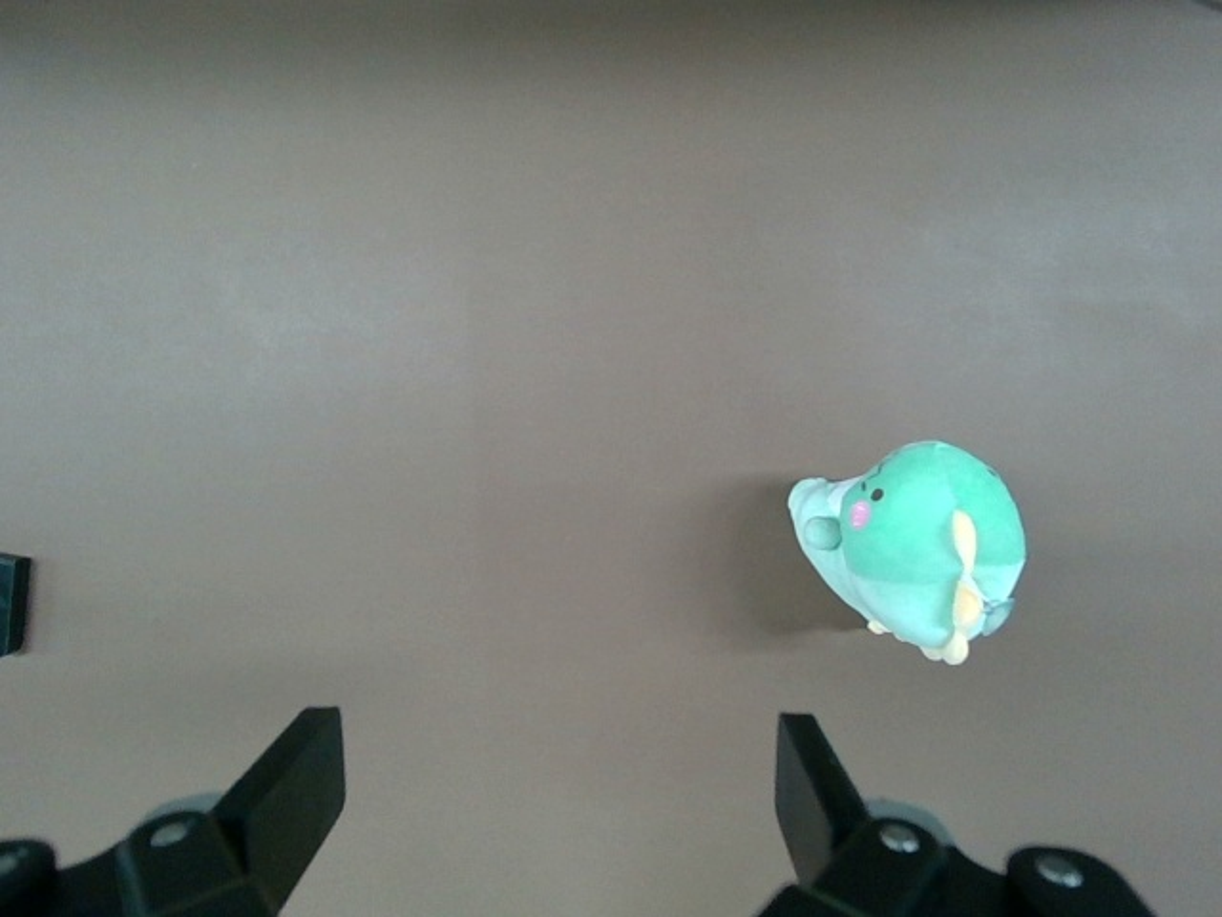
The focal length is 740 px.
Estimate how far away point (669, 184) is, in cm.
57.9
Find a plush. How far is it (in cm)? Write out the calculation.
Position in the image: (919, 539)
Endpoints: (863, 475), (1000, 624)
Size in pixels = √((1000 - 863)² + (624 - 475)²) = 202 px
Actual size ≈ 11.5 cm
Distance = focal length · actual size / size in pixels = 740 · 11.5 / 202 = 42.1 cm
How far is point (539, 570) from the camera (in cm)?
60.5
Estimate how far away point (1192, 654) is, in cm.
59.8
